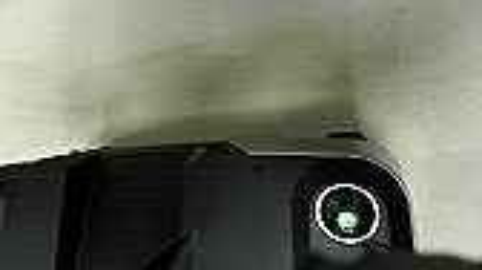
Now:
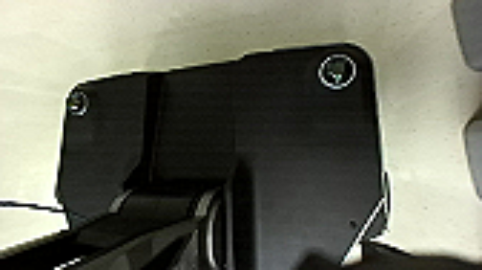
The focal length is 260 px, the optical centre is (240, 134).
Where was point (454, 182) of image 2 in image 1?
out of view
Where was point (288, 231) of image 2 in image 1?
out of view
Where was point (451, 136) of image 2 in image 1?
out of view
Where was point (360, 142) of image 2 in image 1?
out of view
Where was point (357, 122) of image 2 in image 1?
out of view
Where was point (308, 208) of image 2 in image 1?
out of view
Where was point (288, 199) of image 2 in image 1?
out of view
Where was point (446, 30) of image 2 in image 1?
out of view
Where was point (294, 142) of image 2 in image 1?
out of view
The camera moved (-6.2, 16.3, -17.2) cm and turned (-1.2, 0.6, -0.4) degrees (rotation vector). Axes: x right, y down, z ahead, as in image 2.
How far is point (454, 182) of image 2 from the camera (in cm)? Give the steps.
In image 1: out of view, so can't triangulate
Depth by eye ≈ 58.4 cm
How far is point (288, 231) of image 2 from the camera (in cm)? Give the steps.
In image 1: out of view, so can't triangulate
Depth by eye ≈ 40.2 cm
